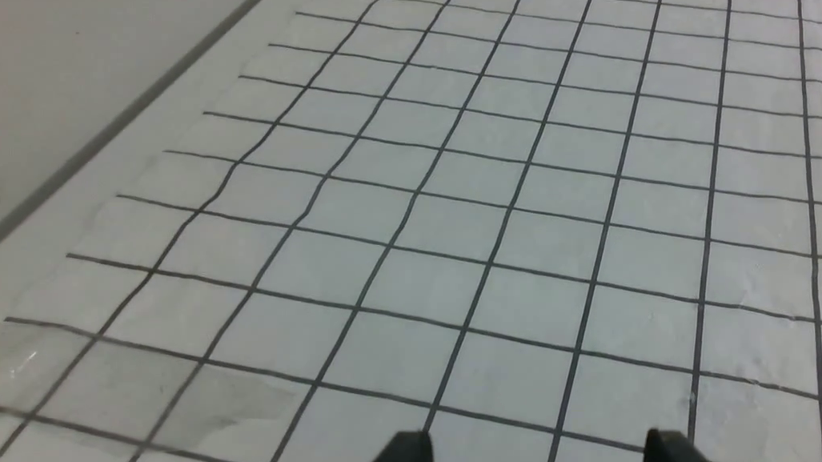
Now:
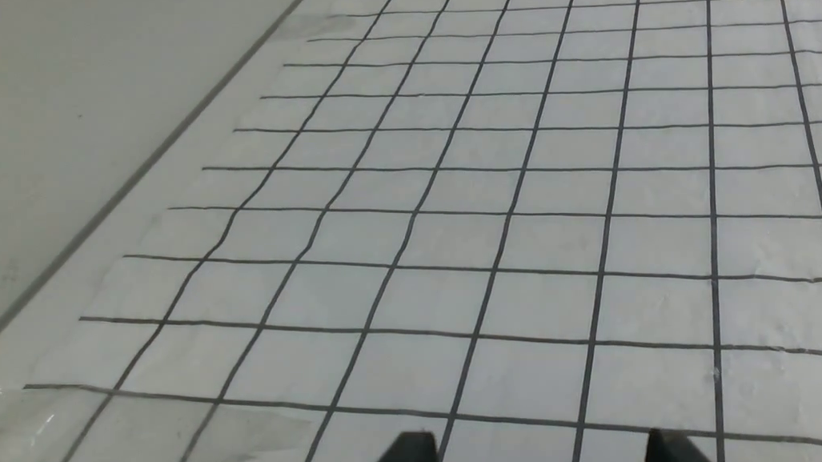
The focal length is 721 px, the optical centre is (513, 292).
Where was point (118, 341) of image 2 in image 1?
[106, 284]
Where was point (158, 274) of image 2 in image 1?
[151, 219]
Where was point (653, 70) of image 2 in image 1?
[666, 78]
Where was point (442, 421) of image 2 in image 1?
[424, 411]
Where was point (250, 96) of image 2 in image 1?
[258, 41]
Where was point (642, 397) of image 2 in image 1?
[619, 412]
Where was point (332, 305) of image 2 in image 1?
[325, 277]
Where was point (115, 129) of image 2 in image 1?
[115, 55]
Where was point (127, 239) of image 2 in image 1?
[121, 176]
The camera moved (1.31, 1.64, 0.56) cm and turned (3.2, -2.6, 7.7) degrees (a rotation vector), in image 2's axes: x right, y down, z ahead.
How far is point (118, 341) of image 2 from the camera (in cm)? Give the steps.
In image 1: (106, 284)
Lens distortion: small
With the camera's turn undone = (106, 284) rotated by (-3.2, 2.6, -7.7) degrees = (152, 375)
Parallax in x = 152 − 118 = 34 px
Pixels from centre = 152 − 513 = -361 px
Depth = (focal length × move right − pixels from centre × move ahead) ÷ parallax = (721 × 1.31 − (-361) × 0.56) ÷ 34 = (944.51 − (-202.16)) ÷ 34 = 1146.67 ÷ 34 = 33.7 cm
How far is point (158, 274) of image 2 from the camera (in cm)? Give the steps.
In image 1: (151, 219)
Lens distortion: small
With the camera's turn undone = (151, 219) rotated by (-3.2, 2.6, -7.7) degrees = (188, 306)
Parallax in y = 306 − 274 = 32 px
Pixels from centre = 306 − 292 = 14 px
Depth = (focal length × move down − pixels from centre × move ahead) ÷ parallax = (721 × 1.64 − 14 × 0.56) ÷ 32 = (1182.44 − 7.84) ÷ 32 = 1174.6 ÷ 32 = 36.7 cm
